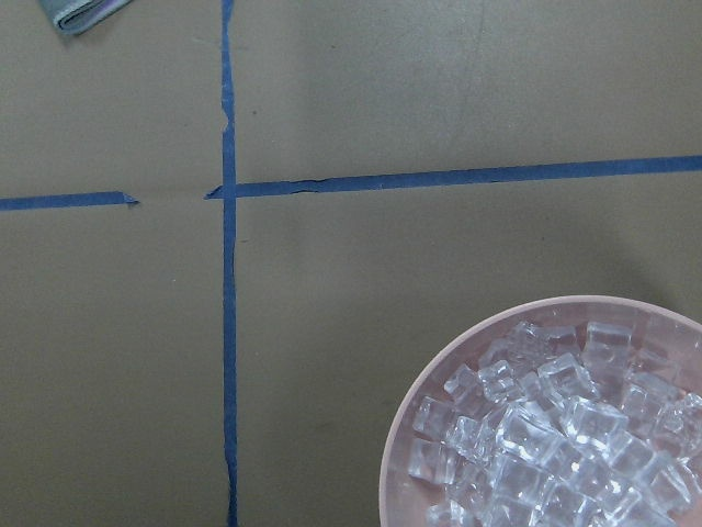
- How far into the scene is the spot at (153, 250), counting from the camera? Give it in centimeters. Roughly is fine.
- That's 39 centimeters.
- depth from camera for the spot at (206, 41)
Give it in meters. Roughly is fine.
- It's 0.39 meters away.
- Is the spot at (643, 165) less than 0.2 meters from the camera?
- nope
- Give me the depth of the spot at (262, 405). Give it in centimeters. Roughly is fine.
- The spot at (262, 405) sits about 37 centimeters away.
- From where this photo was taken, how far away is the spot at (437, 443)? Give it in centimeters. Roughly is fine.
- Maybe 30 centimeters.
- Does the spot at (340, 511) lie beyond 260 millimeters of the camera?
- yep
